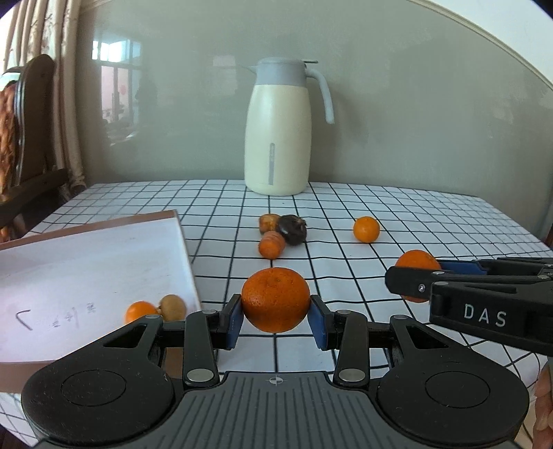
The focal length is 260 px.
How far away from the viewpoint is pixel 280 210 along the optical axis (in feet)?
1.436

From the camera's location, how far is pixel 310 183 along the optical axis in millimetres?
581

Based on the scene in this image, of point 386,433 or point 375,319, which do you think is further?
point 375,319

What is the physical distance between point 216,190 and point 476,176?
760mm

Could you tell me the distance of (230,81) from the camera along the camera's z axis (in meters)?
0.503

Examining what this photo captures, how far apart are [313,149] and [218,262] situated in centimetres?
40.2

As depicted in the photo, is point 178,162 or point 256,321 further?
point 178,162

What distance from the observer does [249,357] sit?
7.33 inches

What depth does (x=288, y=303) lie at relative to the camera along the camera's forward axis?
130mm

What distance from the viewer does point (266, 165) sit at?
461 mm

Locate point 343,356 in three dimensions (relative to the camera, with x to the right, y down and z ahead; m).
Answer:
(0.020, 0.035, 0.070)

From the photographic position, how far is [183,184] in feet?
1.784

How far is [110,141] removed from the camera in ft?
1.781

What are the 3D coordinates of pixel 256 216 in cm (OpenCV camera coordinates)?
(-3.2, -3.6, 41.4)

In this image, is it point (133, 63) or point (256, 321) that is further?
point (133, 63)

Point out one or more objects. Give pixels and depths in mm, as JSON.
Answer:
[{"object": "dark fruit", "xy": [293, 229], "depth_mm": 326}, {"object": "table", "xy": [432, 221], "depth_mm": 437}, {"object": "box", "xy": [86, 276], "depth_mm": 243}, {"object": "jug", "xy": [278, 127], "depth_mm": 432}, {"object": "orange", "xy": [275, 298], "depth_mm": 129}]

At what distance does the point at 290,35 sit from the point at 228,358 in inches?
24.38

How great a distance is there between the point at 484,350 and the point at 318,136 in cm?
53.8
